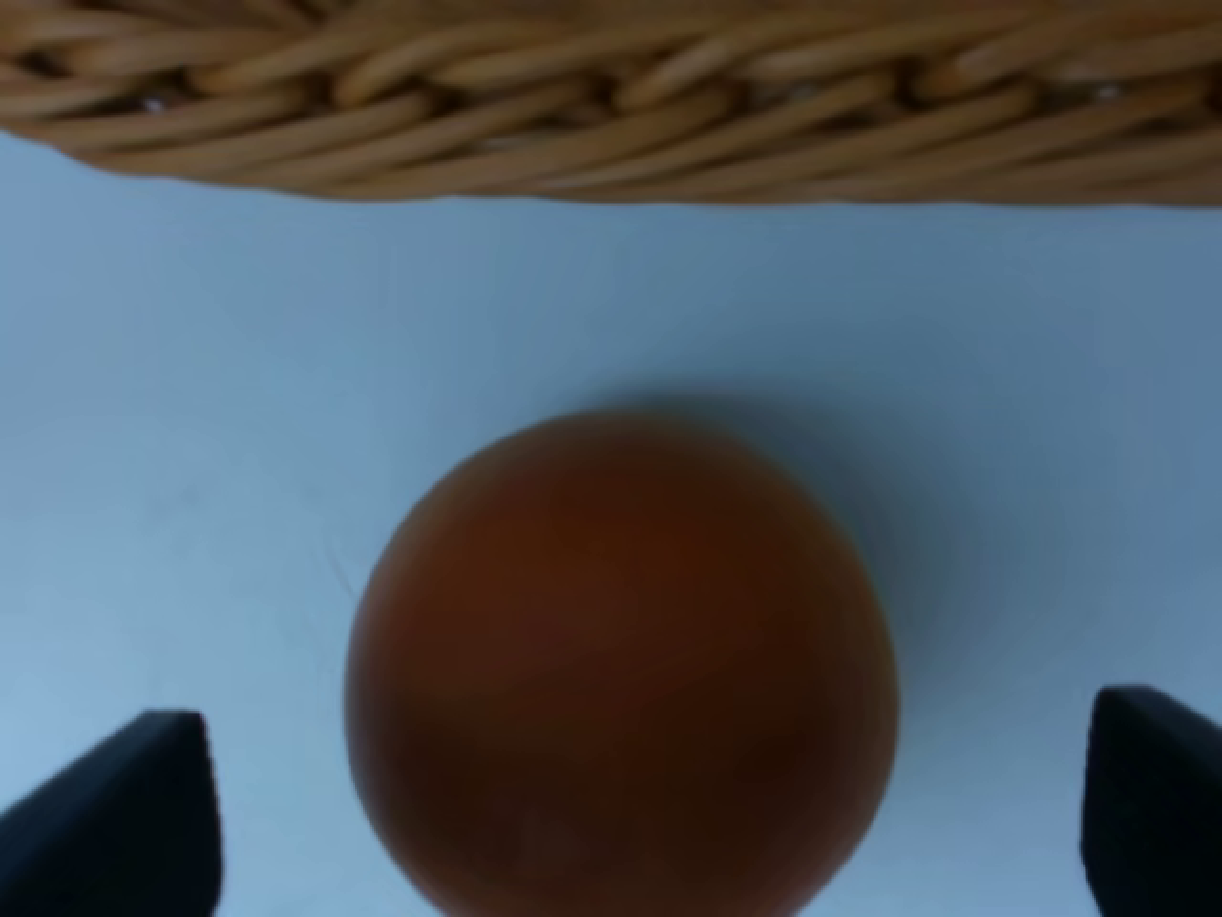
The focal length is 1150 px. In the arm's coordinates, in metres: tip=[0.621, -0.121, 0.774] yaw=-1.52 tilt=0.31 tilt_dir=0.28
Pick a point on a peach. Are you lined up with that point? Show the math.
Peach: pixel (621, 658)
Spot straight below the gripper: (652, 762)
Offset right in the image ≈ -0.003 m
Offset up in the image ≈ 0.011 m
Image right, in the arm's axes = (cos(yaw), sin(yaw)) = (cos(-1.52), sin(-1.52)) = (0.051, -0.999)
Image up, in the arm's axes = (-sin(yaw), cos(yaw)) = (0.999, 0.051)
Move = offset right × image right + offset up × image up = -0.003 × (0.051, -0.999) + 0.011 × (0.999, 0.051) = (0.011, 0.004) m
New position = tip + move = (0.621, -0.121) + (0.011, 0.004) = (0.632, -0.117) m
Distance to move = √(0.011² + 0.004²) = 0.012 m
Lined up (within 0.02 m)? 0.012 < 0.02, so yes
